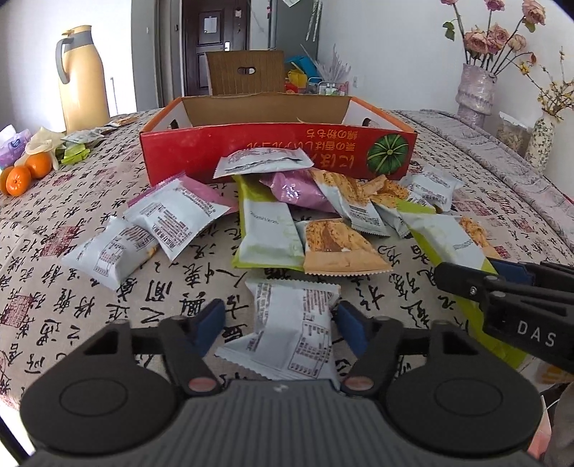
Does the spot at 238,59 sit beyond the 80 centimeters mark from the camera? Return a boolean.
True
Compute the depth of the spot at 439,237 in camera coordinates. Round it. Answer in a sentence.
The spot at 439,237 sits about 16 centimeters away.
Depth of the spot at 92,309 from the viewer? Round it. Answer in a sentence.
It's roughly 15 centimeters from the lens.
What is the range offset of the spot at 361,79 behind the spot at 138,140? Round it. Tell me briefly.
About 120 centimeters.
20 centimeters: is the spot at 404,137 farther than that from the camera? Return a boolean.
True
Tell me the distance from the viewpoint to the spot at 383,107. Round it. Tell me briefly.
Somewhere near 142 centimeters.
